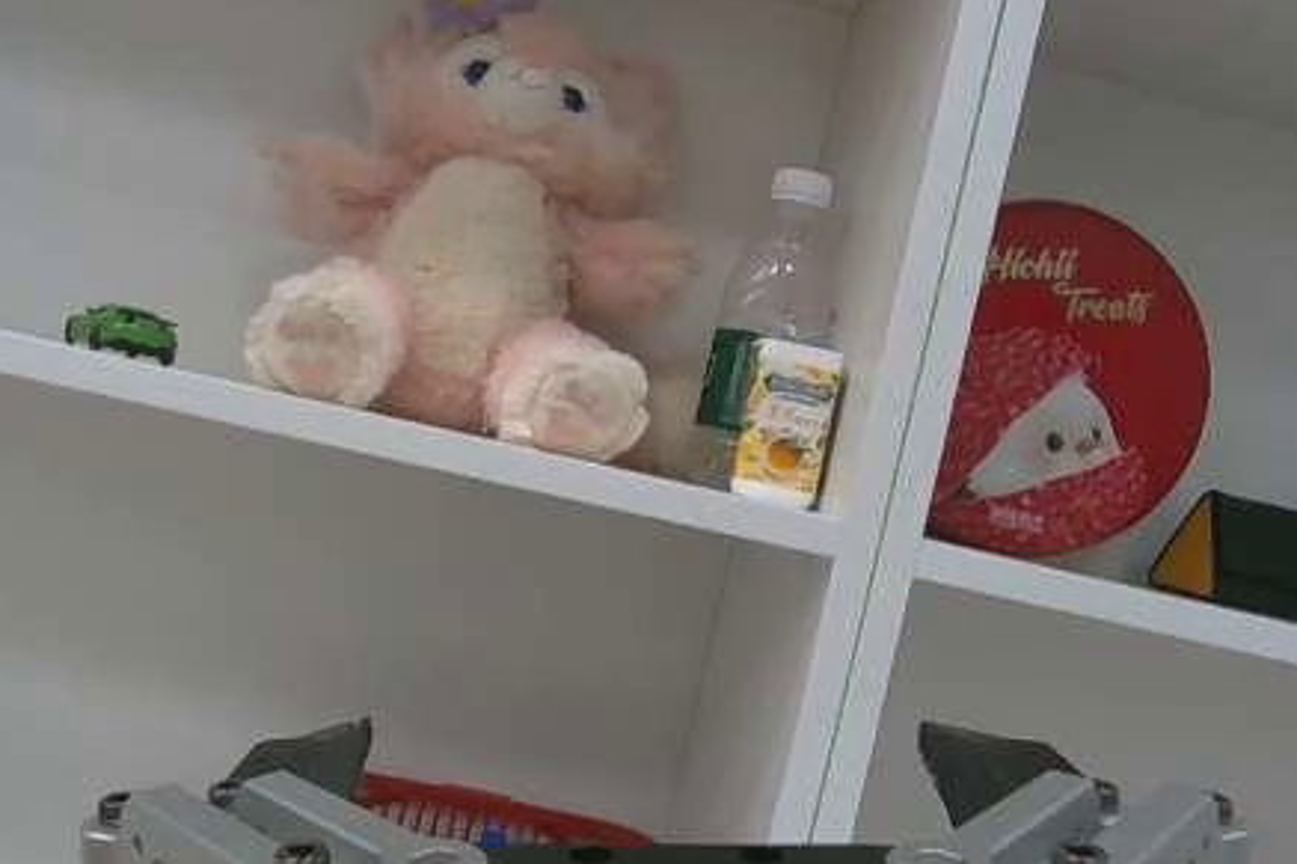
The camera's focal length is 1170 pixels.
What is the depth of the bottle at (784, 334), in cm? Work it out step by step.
Actual size ≈ 6.2 cm
Opposite edges: (718, 317), (830, 346)
Apparent size = √((830 − 718)² + (346 − 317)²) = 116 px
Depth = focal length × actual size ÷ apparent size = 1170 × 6.2 ÷ 116 = 62.5 cm
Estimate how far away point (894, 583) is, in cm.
53.7
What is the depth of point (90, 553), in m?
0.75
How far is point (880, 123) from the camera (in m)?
0.64
